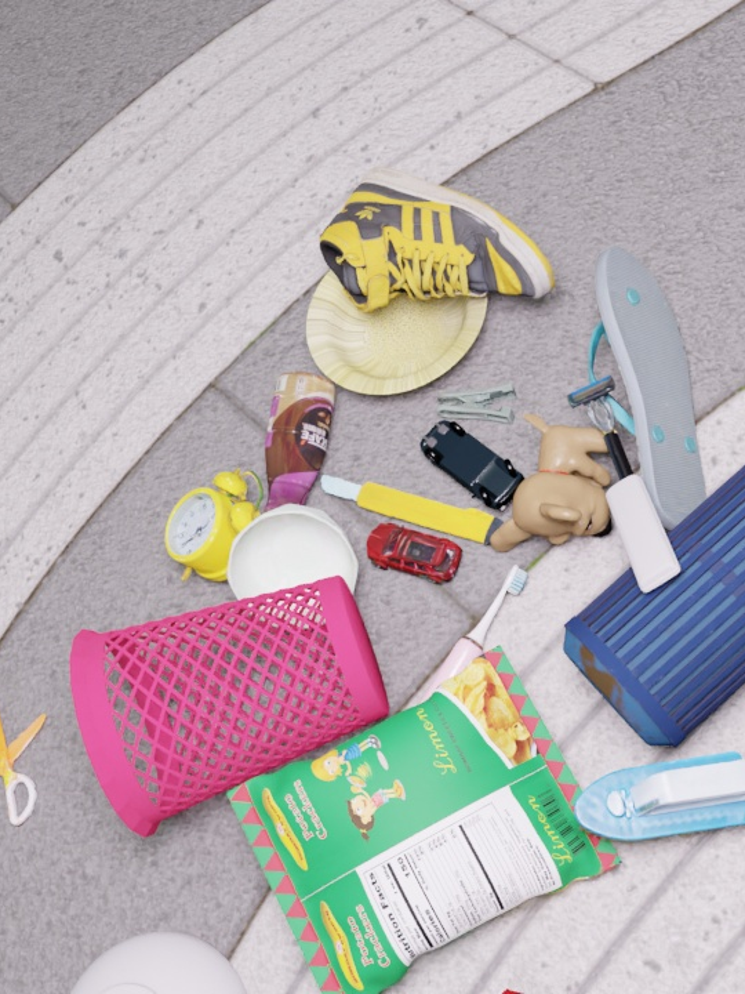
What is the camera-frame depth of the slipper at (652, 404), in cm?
112.1
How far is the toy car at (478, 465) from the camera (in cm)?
116.3
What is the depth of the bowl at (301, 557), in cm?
115.1
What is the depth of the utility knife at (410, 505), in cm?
117.7
